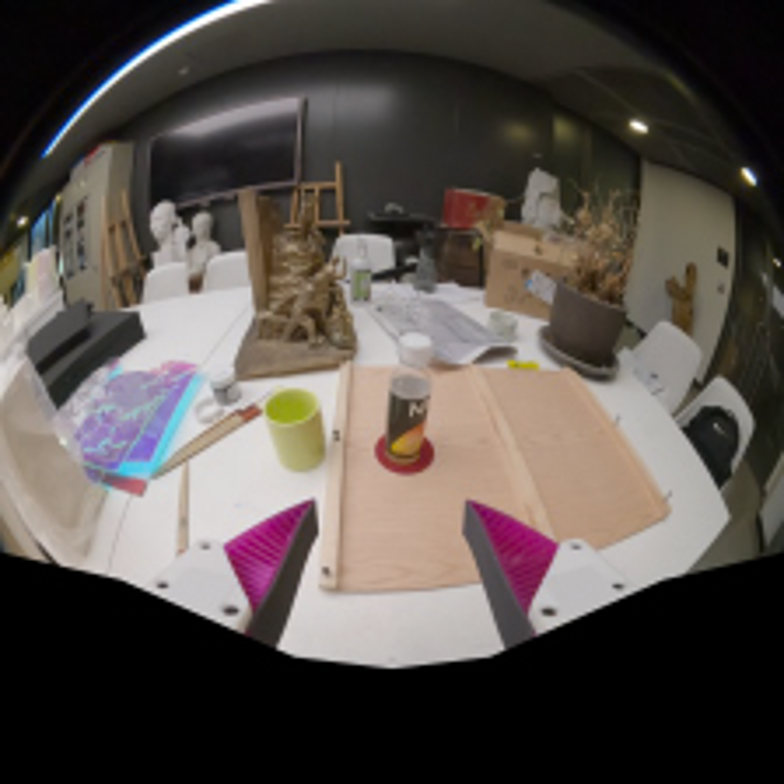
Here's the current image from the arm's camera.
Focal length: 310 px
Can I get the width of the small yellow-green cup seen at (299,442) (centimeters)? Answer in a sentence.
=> The small yellow-green cup seen at (299,442) has a width of 6.5 cm.
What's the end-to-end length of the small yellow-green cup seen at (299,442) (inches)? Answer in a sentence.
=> Tip to tip, the small yellow-green cup seen at (299,442) measures about 4.6 in.
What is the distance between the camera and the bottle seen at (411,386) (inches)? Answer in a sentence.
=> From the lens, the bottle seen at (411,386) is about 14.6 in away.
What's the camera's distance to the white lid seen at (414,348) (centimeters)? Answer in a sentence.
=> Measured from the camera, the white lid seen at (414,348) is 35.1 cm away.
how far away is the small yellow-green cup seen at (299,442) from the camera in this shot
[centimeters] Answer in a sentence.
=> From where the picture was taken, the small yellow-green cup seen at (299,442) is about 38.6 cm away.
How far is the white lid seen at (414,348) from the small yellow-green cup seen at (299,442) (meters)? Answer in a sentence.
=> A straight line from the white lid seen at (414,348) to the small yellow-green cup seen at (299,442) would be 0.193 m long.
